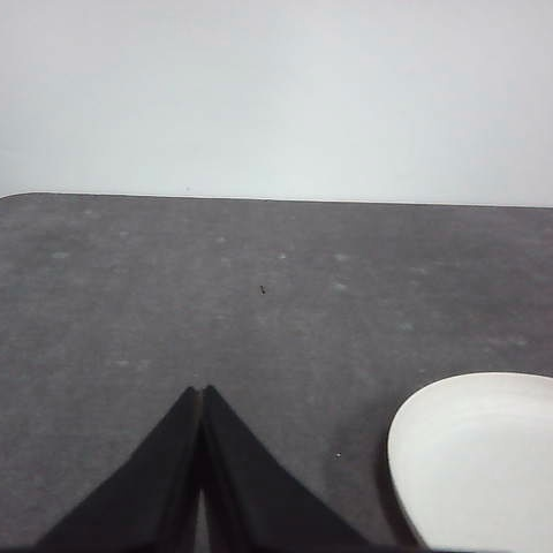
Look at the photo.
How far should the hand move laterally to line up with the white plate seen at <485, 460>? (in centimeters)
right 16.3 centimeters
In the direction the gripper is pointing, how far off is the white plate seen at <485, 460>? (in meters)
approx. 0.143 meters
